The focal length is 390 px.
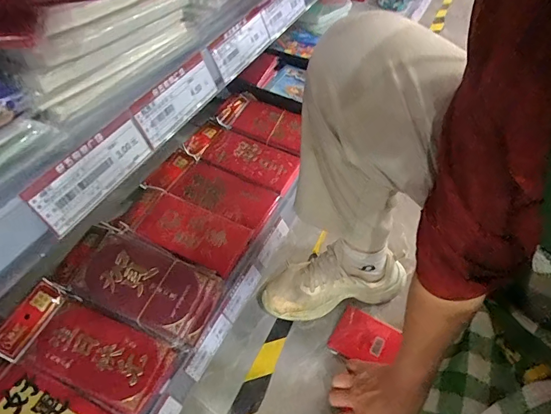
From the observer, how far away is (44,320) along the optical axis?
0.512 metres

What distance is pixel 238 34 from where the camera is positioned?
0.381 m

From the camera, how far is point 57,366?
1.584 feet

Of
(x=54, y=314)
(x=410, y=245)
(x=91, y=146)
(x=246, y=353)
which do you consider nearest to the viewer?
(x=91, y=146)

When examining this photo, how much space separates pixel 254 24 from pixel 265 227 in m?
0.342

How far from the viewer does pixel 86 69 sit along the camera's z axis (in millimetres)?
262

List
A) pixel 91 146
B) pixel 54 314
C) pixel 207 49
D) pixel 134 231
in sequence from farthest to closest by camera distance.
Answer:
pixel 134 231 > pixel 54 314 > pixel 207 49 > pixel 91 146

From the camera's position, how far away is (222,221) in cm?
62.6

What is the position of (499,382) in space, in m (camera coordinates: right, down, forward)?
(0.275, 0.215, 0.475)

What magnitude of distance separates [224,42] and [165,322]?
1.122ft

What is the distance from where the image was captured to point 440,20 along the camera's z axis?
1.492 metres

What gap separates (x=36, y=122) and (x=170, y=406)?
0.408 metres

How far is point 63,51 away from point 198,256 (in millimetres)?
384

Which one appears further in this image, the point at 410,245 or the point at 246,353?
the point at 410,245

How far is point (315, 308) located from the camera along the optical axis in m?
0.675

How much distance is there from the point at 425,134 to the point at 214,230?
1.180ft

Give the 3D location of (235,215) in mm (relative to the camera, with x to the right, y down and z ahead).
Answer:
(-66, 14, 637)

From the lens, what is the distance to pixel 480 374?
497 millimetres

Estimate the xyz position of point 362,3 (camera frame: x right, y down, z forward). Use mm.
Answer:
(278, -650, 1235)

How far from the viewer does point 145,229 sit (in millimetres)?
594

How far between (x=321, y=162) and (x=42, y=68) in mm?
331

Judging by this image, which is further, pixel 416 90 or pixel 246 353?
pixel 246 353

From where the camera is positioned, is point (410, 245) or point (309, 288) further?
point (410, 245)
